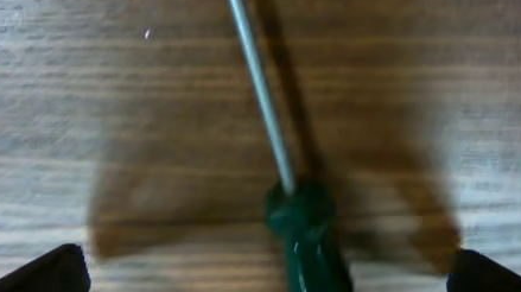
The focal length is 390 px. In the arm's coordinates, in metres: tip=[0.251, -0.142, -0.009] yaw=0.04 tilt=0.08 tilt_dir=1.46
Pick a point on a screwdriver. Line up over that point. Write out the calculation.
Screwdriver: at (305, 239)
Spot straight below the gripper: (266, 256)
Gap right in the picture ≈ 0.009 m
Gap up in the picture ≈ 0.013 m
Picture right, in the arm's axes = (cos(yaw), sin(yaw)) = (cos(0.04), sin(0.04)) = (0.999, 0.040)
Picture up, in the arm's axes = (-sin(yaw), cos(yaw)) = (-0.040, 0.999)
Move = gap right * picture right + gap up * picture up = 0.009 * (0.999, 0.040) + 0.013 * (-0.040, 0.999) = (0.008, 0.013) m
Target = tip + move = (0.251, -0.142) + (0.008, 0.013) = (0.259, -0.129) m
Length of the move = sqrt(0.008^2 + 0.013^2) = 0.015 m
Lined up before the move (within 0.02 m)? 0.015 < 0.02, so yes
